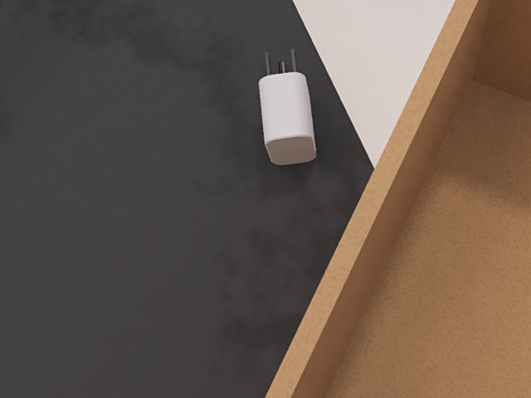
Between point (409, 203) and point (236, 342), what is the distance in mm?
104

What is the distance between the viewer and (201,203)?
43.5 cm

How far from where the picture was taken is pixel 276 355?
40.9 centimetres

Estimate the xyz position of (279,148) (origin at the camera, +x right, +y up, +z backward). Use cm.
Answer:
(0.6, 2.4, -41.2)

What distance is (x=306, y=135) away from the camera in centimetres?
39.9

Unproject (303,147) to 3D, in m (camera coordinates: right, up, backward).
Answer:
(0.018, 0.025, -0.412)

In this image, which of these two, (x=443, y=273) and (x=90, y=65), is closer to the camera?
(x=443, y=273)

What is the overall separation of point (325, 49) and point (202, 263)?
128 mm

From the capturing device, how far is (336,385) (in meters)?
0.399

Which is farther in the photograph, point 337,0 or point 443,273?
point 337,0

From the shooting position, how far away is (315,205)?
42.7 cm

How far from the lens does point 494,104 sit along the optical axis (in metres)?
0.427

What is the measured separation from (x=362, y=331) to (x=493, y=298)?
0.202 ft

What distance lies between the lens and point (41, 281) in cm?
43.5

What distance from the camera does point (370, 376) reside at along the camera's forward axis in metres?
0.398

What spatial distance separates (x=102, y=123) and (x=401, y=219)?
0.168 meters

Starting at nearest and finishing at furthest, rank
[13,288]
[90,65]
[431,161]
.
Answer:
[431,161]
[13,288]
[90,65]

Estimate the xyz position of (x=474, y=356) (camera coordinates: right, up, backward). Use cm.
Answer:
(9.5, -7.1, -39.4)

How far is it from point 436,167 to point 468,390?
106mm

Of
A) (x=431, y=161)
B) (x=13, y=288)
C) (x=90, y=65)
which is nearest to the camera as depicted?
(x=431, y=161)

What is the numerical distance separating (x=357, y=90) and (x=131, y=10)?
13.1 cm

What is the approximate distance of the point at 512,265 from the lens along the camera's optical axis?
403 mm
